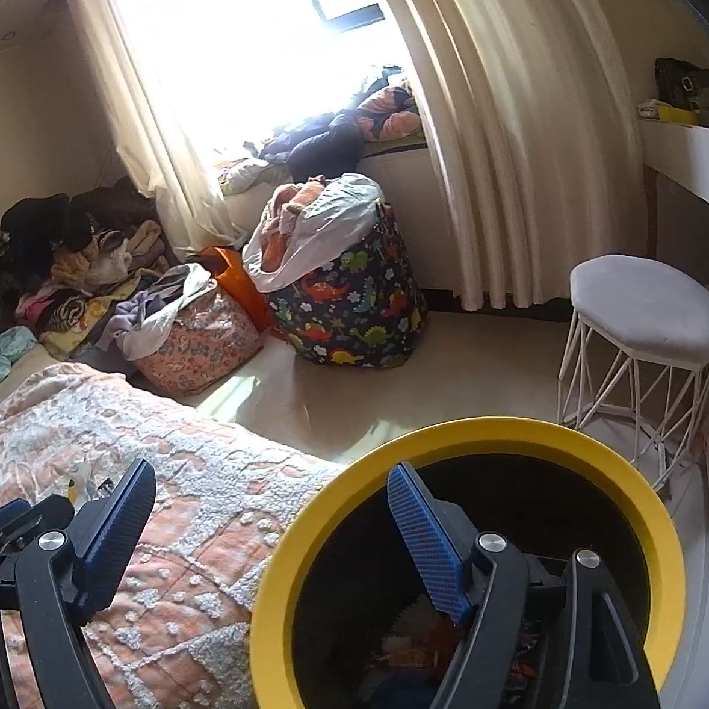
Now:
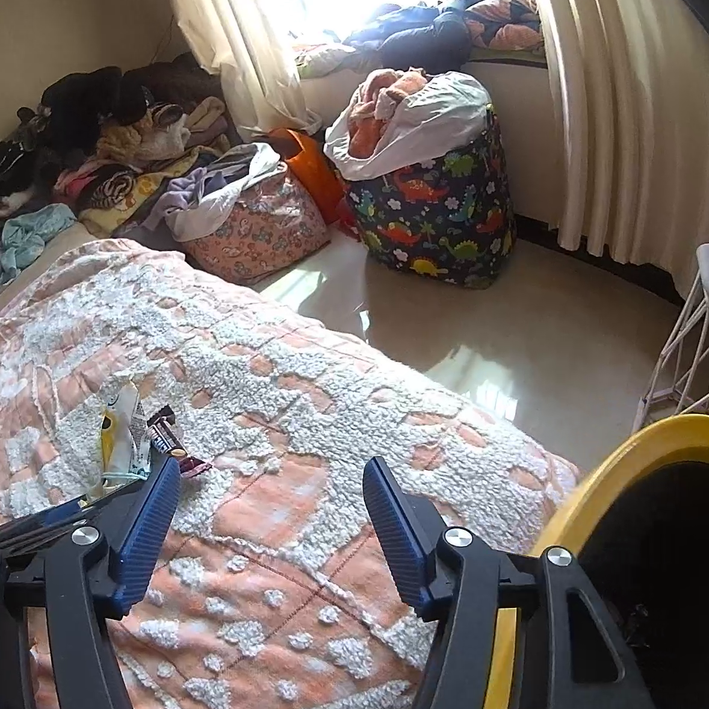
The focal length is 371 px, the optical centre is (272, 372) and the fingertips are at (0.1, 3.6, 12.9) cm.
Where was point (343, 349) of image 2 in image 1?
[218, 432]
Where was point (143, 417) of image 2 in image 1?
[94, 483]
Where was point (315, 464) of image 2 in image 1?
[192, 499]
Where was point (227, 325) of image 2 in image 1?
[146, 425]
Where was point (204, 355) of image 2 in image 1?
[131, 445]
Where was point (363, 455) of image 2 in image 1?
[218, 490]
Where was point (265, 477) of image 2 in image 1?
[164, 511]
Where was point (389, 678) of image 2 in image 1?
[235, 620]
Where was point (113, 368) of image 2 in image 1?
[74, 458]
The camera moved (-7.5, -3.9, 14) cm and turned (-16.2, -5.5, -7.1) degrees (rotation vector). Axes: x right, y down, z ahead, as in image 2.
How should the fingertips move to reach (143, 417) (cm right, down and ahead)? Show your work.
In image 1: (94, 483)
Lens distortion: too large to triangulate
Estimated depth: about 23.1 cm
Right of the camera: about -8.5 cm
Down from the camera: about 3.0 cm
From the fingertips = (right, down, depth) - fingertips = (-8.5, 3.0, 23.1) - (0.1, 3.6, 12.9) = (-8.6, -0.6, 10.2) cm
Would the fingertips close on that exact spot? no
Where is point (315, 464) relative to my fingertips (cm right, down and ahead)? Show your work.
In image 1: (192, 499)
Lens distortion: too large to triangulate
Estimated depth: about 20.9 cm
Right of the camera = (x - centre x) * depth / focal length = (315 - 272) * 20.9 / 371 = 2.4 cm
Down from the camera = (y - centre y) * depth / focal length = (464 - 372) * 20.9 / 371 = 5.2 cm
From the fingertips = (right, down, depth) - fingertips = (2.4, 5.2, 20.9) - (0.1, 3.6, 12.9) = (2.3, 1.6, 8.0) cm
Would the fingertips close on that exact spot? no
